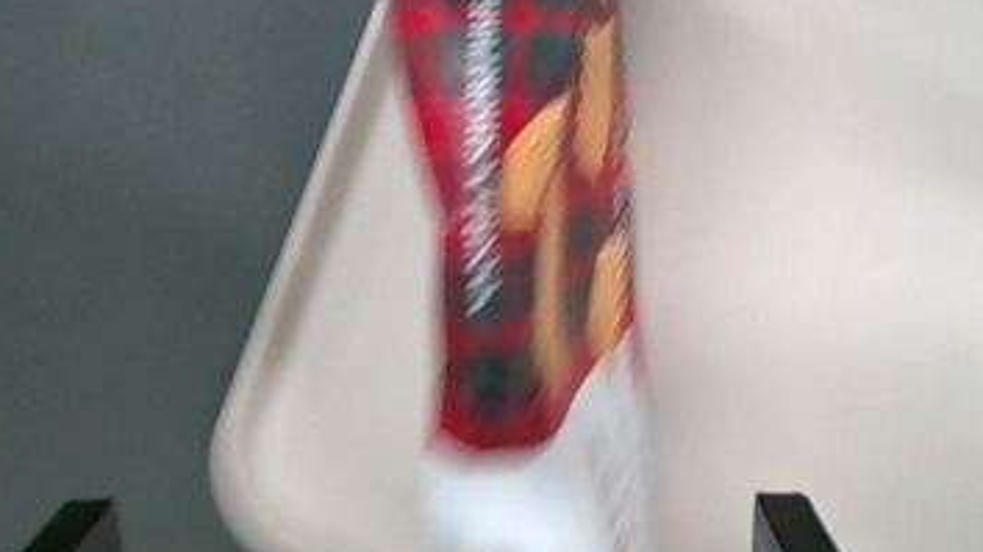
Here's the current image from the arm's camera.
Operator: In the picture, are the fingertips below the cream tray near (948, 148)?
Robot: yes
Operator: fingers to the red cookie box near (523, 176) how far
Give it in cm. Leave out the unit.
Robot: 6.5
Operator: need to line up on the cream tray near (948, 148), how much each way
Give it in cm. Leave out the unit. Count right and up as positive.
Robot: [13.5, 3.2]
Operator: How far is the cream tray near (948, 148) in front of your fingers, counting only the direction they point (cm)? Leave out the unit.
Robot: 14.3
